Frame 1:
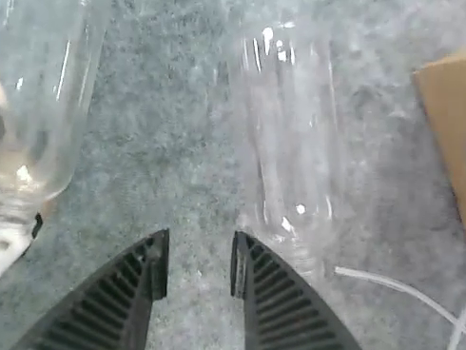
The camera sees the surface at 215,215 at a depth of 21 cm.
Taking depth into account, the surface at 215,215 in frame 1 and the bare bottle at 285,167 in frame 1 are 4 cm apart.
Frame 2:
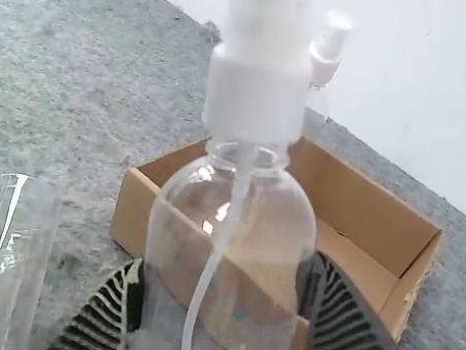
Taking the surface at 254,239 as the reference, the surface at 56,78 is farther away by 28 cm.
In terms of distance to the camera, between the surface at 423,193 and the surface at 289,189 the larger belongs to the surface at 423,193.
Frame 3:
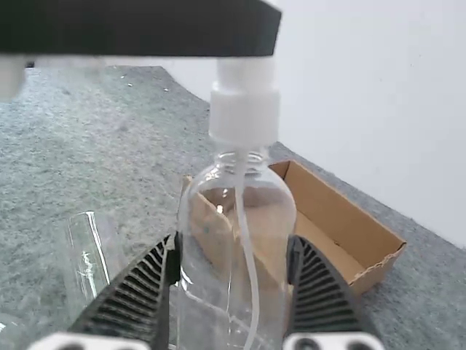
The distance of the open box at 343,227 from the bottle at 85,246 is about 26 cm.
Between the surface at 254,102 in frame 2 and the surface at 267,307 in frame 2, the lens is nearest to the surface at 254,102 in frame 2.
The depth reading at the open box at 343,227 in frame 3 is 37 cm.
